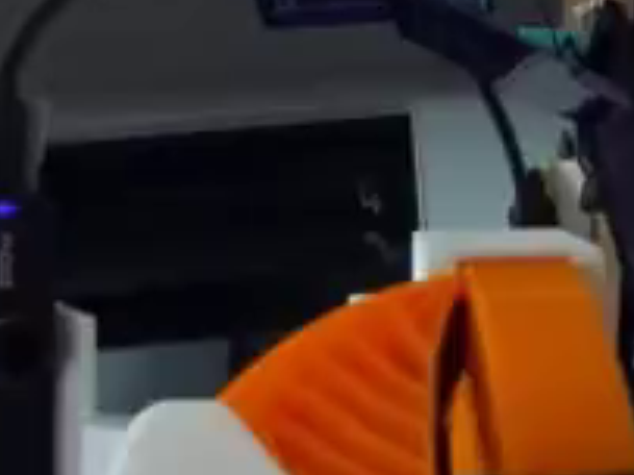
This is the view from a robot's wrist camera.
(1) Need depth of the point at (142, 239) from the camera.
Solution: Approximately 357.5cm
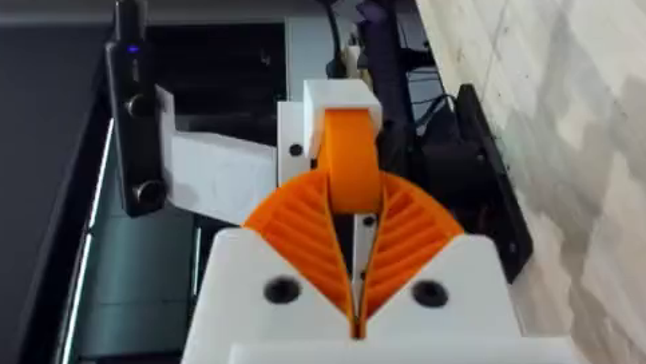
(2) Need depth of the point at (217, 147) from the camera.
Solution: Approximately 33.0cm
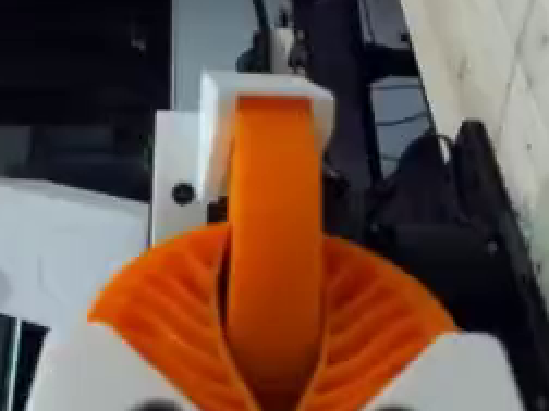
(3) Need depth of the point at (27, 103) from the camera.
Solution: Approximately 335.0cm
